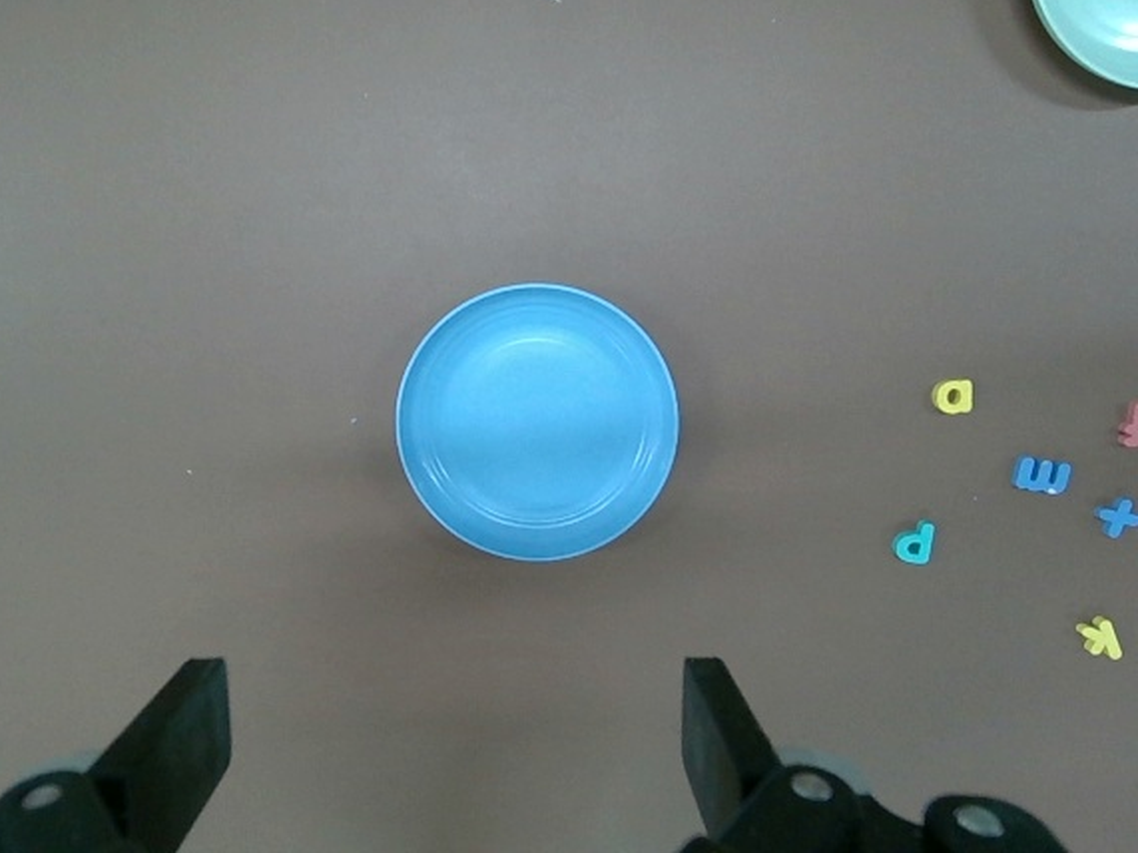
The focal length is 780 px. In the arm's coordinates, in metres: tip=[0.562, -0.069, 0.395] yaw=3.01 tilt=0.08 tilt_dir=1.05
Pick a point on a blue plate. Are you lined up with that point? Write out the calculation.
Blue plate: pixel (537, 399)
Where the gripper would land: (509, 381)
Offset right in the image ≈ 0.020 m
Offset up in the image ≈ -0.013 m
Image right, in the arm's axes = (cos(yaw), sin(yaw)) = (cos(3.01), sin(3.01)) = (-0.991, 0.131)
Image up, in the arm's axes = (-sin(yaw), cos(yaw)) = (-0.131, -0.991)
Move = offset right × image right + offset up × image up = 0.020 × (-0.991, 0.131) + (-0.013) × (-0.131, -0.991) = (-0.018, 0.016) m
New position = tip + move = (0.562, -0.069) + (-0.018, 0.016) = (0.544, -0.053) m
Distance to move = √((-0.018)² + 0.016²) = 0.024 m
Lined up (within 0.02 m)? 0.024 ≥ 0.02, so no
